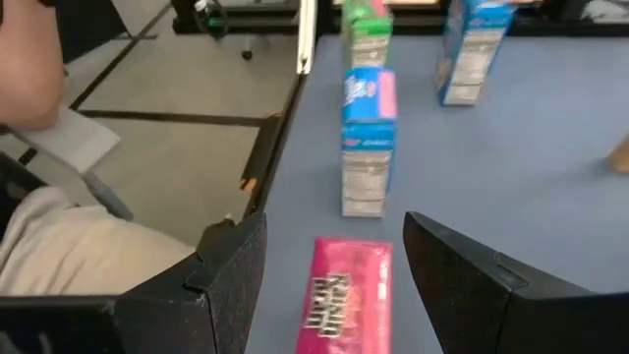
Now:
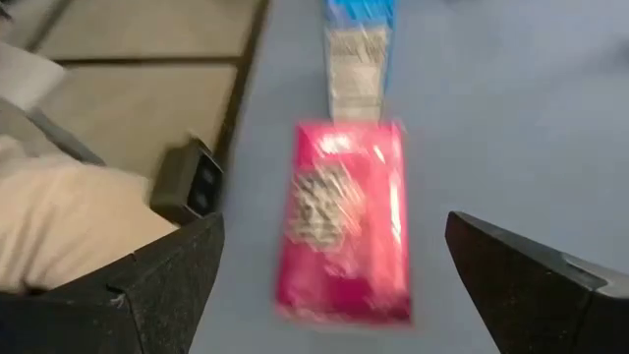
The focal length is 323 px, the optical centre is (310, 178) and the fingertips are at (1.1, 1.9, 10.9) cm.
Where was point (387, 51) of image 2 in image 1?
[389, 165]
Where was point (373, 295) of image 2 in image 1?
out of view
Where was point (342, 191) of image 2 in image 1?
[346, 293]
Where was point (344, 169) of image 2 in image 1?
[349, 277]
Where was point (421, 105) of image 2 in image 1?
[419, 202]
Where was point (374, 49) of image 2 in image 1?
[379, 164]
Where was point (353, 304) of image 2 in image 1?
out of view
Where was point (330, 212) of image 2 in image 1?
[335, 309]
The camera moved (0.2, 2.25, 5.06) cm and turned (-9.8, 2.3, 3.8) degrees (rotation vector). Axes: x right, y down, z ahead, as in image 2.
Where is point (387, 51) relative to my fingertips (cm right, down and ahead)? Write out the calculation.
Match in image 1: (389, 165)
Lens distortion: small
Corrected for the turn = (389, 165) rotated by (9.8, -2.3, -3.8) degrees = (374, 104)
Disparity in y = 104 - 51 = 53 px
Pixels from centre = 104 - 178 = -74 px
Depth = (focal length × move down - pixels from centre × move ahead) / disparity = (323 × 2.25 - (-74) × 5.06) / 53 = (726.75 - (-374.44)) / 53 = 1101.19 / 53 = 20.8 cm
Right of the camera = (x - centre x) × depth / focal length = (387 - 310) × 20.8 / 323 = 5.0 cm
Down from the camera = (y - centre y) × depth / focal length = (51 - 178) × 20.8 / 323 = -8.2 cm
From the fingertips = (right, down, depth) - fingertips = (5.0, -8.2, 20.8) - (1.1, 1.9, 10.9) = (3.9, -10.1, 9.9) cm
Would the fingertips close on that exact spot? no
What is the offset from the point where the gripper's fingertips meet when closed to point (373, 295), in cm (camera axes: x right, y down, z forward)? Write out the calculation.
Match in image 1: out of view, so can't triangulate
Estimated depth ≈ 9.6 cm
Right of the camera = (x - centre x) × depth / focal length = (373 - 310) × 9.6 / 323 = 1.9 cm
Down from the camera = (y - centre y) × depth / focal length = (295 - 178) × 9.6 / 323 = 3.5 cm
From the fingertips = (right, down, depth) - fingertips = (1.9, 3.5, 9.6) - (1.1, 1.9, 10.9) = (0.8, 1.6, -1.3) cm
Would the fingertips close on that exact spot? maybe
